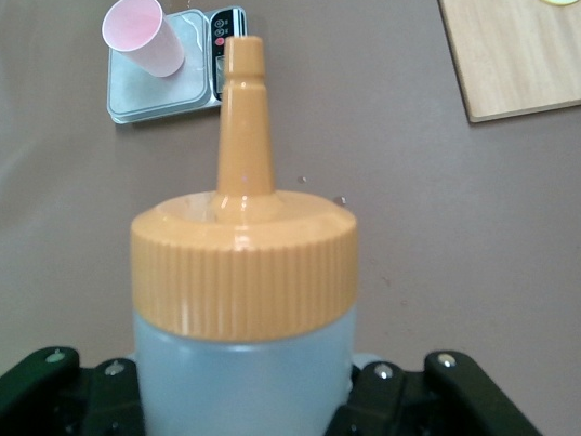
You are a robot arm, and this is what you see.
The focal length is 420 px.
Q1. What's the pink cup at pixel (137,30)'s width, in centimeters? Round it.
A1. 7

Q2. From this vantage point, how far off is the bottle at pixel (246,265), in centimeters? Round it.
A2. 8

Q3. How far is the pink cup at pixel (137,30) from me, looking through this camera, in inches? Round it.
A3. 20

